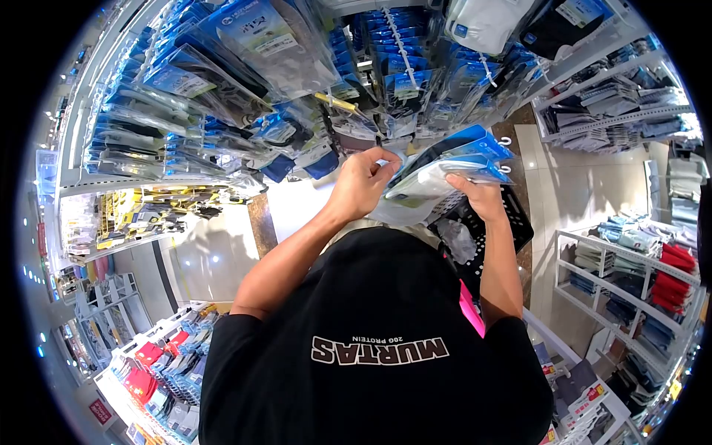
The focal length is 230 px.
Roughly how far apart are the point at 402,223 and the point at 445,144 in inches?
8.29

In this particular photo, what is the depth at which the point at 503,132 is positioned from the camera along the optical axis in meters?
1.287

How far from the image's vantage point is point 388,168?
1.074 feet

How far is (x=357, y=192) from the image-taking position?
294mm

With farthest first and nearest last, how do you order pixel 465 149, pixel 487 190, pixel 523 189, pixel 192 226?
1. pixel 192 226
2. pixel 523 189
3. pixel 487 190
4. pixel 465 149

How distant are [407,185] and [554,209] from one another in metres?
1.815

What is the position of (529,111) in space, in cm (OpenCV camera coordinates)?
(130.3, -103.7, 130.1)

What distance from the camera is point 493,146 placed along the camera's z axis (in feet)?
0.827

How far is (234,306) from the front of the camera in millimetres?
305

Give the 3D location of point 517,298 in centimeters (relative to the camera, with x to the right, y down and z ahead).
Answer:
(28.0, 11.5, 35.6)

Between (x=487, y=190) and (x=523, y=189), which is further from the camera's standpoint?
(x=523, y=189)

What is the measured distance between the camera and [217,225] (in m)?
1.756

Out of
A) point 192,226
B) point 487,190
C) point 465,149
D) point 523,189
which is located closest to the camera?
point 465,149

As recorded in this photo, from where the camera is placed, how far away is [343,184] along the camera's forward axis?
300 mm

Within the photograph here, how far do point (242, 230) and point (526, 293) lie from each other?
98.08 inches

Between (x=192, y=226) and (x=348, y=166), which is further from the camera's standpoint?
(x=192, y=226)

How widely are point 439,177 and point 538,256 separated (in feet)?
5.744

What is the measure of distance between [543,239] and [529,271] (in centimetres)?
30.0

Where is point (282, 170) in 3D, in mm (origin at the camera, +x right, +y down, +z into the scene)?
(-341, -259, 807)

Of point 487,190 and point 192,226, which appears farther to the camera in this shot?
point 192,226

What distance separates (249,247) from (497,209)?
186.0 centimetres

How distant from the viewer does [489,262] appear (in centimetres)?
39.2

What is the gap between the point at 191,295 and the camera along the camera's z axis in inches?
84.02
